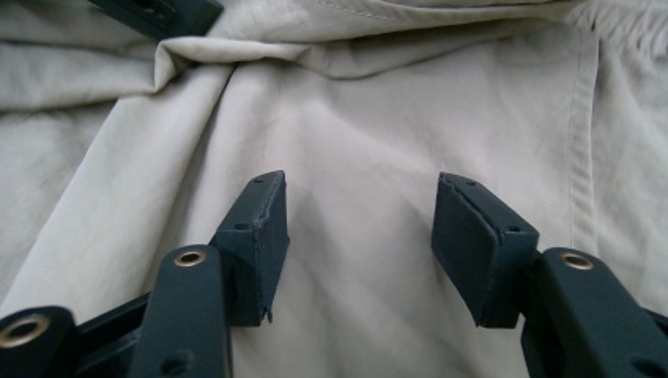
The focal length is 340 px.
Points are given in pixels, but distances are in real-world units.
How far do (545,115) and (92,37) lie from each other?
0.173 metres

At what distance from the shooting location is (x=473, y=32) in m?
0.142

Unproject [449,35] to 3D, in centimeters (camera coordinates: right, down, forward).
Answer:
(4.8, -6.3, 14.0)

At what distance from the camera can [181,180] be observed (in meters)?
0.105

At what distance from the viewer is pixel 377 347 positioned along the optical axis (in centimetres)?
8.7

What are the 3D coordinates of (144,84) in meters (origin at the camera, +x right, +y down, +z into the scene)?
(-0.067, -0.037, 0.121)

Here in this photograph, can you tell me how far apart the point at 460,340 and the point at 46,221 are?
0.122m

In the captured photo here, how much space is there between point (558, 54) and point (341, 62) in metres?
0.094

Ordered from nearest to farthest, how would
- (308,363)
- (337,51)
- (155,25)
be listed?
1. (308,363)
2. (155,25)
3. (337,51)

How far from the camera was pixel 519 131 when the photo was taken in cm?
11.7

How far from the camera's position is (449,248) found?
0.277 ft

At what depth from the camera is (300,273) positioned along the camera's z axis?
0.313 feet

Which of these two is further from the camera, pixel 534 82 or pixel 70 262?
pixel 534 82

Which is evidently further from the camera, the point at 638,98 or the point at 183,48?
the point at 638,98

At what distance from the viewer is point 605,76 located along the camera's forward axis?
0.468ft

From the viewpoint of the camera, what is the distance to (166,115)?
0.114m

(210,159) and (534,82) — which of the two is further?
(534,82)

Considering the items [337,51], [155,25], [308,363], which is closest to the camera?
[308,363]

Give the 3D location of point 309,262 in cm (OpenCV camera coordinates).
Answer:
(-0.7, 2.1, 9.6)

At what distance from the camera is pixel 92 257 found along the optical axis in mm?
90

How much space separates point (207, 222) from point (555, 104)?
0.419ft

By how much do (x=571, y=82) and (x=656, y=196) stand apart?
51mm

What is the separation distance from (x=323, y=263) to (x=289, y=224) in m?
0.016
